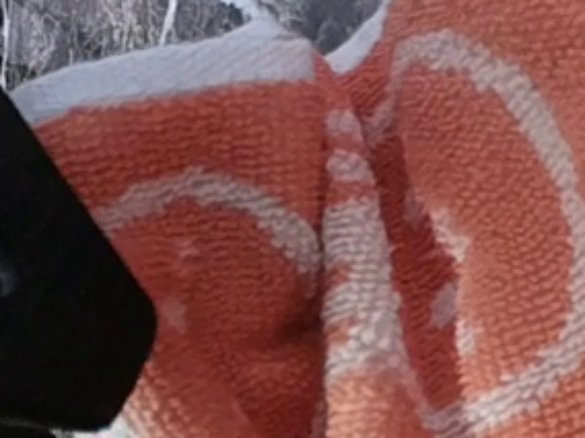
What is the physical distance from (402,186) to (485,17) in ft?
0.079

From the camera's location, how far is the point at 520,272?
7.1cm

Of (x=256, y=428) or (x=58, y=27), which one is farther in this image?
(x=58, y=27)

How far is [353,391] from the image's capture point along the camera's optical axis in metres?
0.076

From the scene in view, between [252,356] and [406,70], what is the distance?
0.041 meters

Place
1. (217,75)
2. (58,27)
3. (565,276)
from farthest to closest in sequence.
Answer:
(58,27) → (217,75) → (565,276)

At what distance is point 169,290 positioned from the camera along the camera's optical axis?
82 millimetres

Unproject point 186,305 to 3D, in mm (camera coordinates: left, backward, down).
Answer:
(13, -82, 10)

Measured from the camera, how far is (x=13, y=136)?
0.070 metres

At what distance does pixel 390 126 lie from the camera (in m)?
0.092

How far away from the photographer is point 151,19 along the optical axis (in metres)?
0.190

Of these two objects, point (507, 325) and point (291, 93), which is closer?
point (507, 325)

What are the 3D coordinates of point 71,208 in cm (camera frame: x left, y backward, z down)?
(2.3, -7.2, -0.1)

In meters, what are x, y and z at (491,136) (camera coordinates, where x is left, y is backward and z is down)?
(-0.022, -0.076, -0.009)

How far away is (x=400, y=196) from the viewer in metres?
0.089

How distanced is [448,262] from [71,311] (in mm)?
42

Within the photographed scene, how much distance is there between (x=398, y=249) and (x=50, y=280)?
4.2 cm

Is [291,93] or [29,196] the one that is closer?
[29,196]

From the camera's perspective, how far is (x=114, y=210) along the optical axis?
82 millimetres

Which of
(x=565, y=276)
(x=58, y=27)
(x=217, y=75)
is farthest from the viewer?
(x=58, y=27)

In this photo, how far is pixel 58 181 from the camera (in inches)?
2.85
